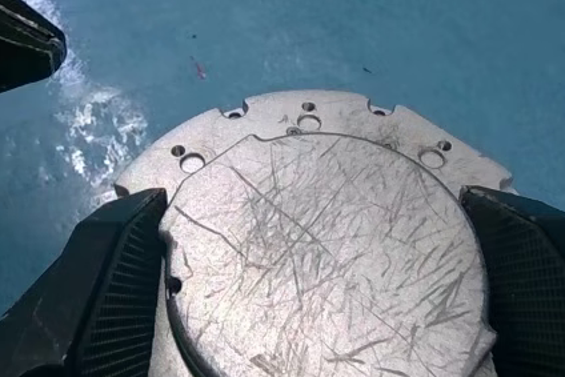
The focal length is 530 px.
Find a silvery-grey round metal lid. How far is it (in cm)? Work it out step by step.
Location: (328, 279)
Edges: (170, 299), (483, 275)
Span in pixels = √((483 - 170)² + (299 - 275)²) = 314 px
Real span ≈ 5.2 cm
Depth = focal length · real span / span in pixels = 530 · 5.2 / 314 = 8.8 cm
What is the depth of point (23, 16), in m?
0.10
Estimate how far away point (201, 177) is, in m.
0.10
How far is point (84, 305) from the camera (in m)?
0.07
